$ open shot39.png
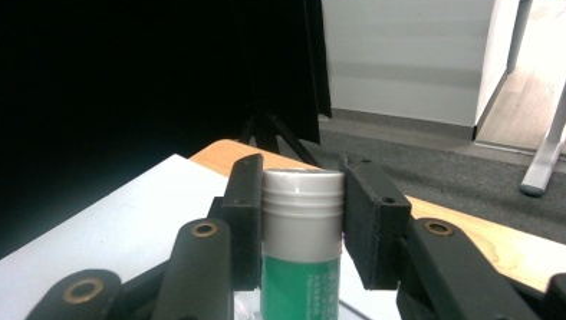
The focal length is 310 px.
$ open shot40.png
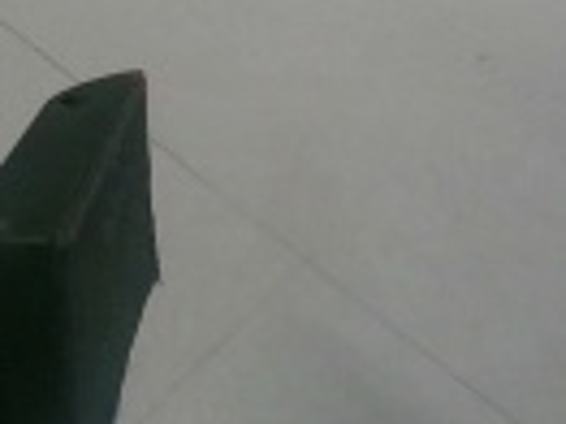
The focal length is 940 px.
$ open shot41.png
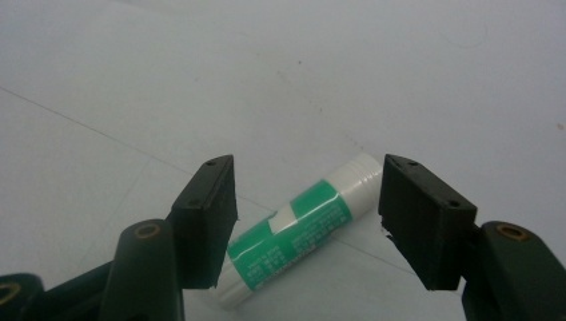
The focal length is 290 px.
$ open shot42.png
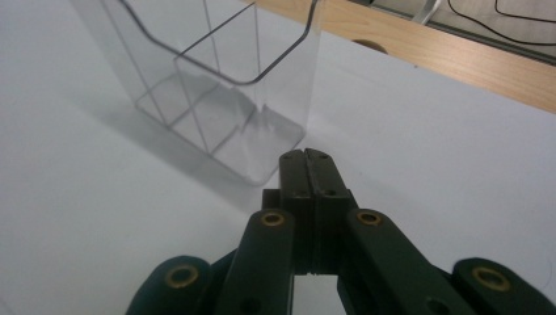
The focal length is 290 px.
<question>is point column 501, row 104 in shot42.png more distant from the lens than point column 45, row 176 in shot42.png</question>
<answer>yep</answer>
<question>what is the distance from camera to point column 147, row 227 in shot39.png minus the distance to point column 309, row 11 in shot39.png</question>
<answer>approximately -1175 mm</answer>
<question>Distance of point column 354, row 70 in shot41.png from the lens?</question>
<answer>approximately 196 mm</answer>
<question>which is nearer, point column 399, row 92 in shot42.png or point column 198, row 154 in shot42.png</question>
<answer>point column 198, row 154 in shot42.png</answer>
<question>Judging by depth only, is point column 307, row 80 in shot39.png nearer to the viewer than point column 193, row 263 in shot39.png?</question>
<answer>nope</answer>
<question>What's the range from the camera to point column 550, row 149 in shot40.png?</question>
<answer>approximately 184 mm</answer>
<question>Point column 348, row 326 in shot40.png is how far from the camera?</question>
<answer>approximately 170 mm</answer>
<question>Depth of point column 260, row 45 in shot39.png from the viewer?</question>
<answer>approximately 1275 mm</answer>
